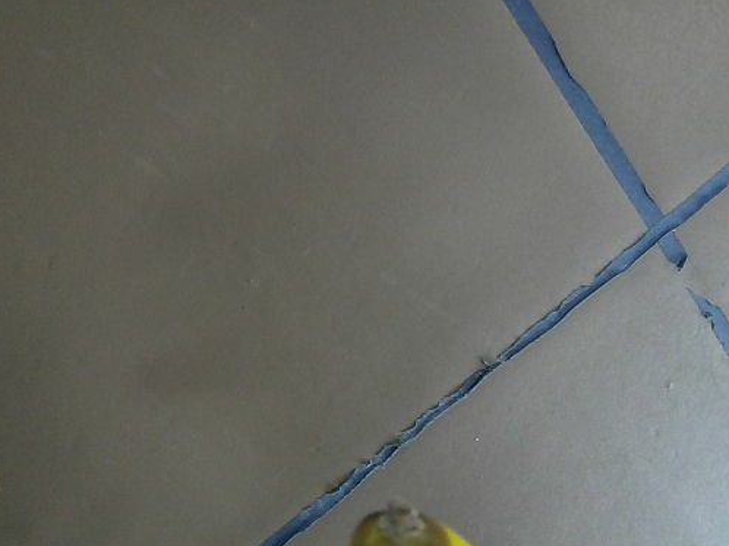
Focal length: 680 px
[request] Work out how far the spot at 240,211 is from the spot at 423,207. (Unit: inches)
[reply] About 3.3 inches apart.
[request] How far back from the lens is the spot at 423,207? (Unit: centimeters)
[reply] 31.5 centimeters, roughly.
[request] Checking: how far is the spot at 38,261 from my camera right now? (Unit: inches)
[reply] The depth is 11.4 inches.
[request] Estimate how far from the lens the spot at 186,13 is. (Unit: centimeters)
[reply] The depth is 27.3 centimeters.
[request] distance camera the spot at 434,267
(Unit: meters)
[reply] Roughly 0.324 meters.
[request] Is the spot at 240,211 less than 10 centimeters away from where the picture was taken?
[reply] no
